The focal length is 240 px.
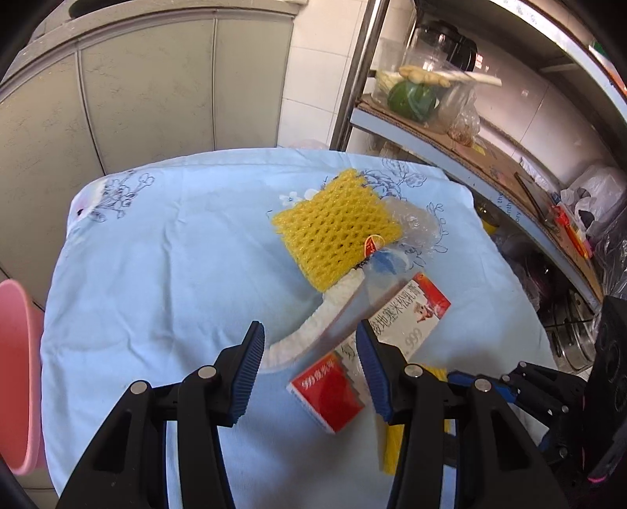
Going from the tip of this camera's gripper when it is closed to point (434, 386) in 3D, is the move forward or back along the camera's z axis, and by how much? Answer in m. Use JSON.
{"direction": "back", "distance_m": 0.064}

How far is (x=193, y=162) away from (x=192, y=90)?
51.7 cm

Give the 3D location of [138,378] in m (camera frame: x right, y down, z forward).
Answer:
(-0.116, 0.075, 0.118)

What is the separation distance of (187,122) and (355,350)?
0.758 m

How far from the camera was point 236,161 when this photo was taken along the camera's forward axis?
245 millimetres

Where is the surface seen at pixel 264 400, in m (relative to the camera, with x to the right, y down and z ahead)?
(-0.029, 0.084, 0.132)

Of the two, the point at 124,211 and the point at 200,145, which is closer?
the point at 124,211

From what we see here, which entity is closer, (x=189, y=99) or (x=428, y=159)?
(x=428, y=159)

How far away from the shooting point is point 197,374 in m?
0.074

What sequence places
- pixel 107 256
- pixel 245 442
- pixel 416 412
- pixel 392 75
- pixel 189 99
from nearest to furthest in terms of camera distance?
pixel 416 412
pixel 245 442
pixel 107 256
pixel 392 75
pixel 189 99

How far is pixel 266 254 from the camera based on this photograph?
196 millimetres

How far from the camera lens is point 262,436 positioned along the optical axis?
0.118m

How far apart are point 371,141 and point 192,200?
0.675 metres

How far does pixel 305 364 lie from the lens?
5.94 inches

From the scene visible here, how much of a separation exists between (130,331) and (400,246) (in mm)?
250

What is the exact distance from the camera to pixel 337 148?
1.619 ft

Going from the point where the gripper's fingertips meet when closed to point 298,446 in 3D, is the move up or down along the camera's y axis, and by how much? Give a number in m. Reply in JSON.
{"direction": "down", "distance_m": 0.076}

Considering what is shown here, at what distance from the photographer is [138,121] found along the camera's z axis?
415 millimetres

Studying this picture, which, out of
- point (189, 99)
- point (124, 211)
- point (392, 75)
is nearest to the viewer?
point (124, 211)

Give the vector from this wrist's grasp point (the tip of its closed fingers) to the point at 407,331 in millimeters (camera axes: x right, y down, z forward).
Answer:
(66, 10, 21)

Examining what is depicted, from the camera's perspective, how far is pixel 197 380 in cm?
7.0

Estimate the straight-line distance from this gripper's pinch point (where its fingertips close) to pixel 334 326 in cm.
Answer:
4.5

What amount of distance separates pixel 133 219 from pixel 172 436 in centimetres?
19.5

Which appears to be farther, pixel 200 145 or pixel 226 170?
pixel 200 145

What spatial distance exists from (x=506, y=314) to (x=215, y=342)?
0.289 metres

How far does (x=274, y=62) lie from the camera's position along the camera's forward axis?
2.193 feet

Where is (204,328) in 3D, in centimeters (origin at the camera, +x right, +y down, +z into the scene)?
(-7.4, 4.3, 15.1)
